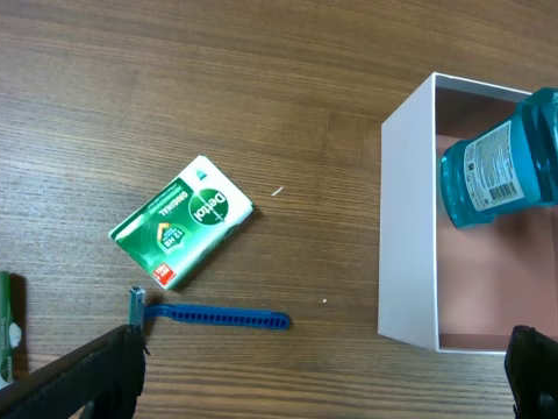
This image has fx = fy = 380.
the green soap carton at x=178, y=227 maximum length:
8.4 cm.
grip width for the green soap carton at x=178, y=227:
5.5 cm.
